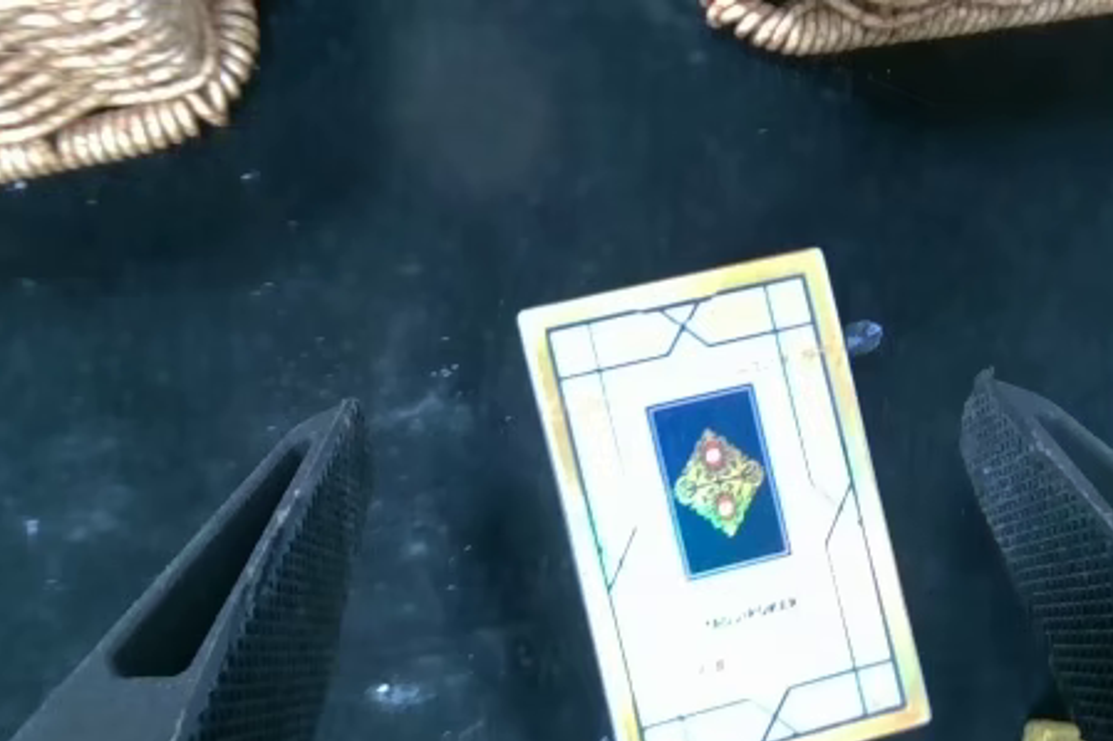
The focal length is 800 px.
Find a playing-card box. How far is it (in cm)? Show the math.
Position in the image: (722, 516)
Endpoints: (575, 557), (875, 488)
Apparent size = √((875 − 575)² + (557 − 488)²) = 308 px
Actual size ≈ 6.2 cm
Distance = focal length × actual size / apparent size = 800 × 6.2 / 308 = 16.1 cm
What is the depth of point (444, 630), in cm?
15.9
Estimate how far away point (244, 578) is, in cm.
8.1
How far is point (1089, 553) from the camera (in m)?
0.09
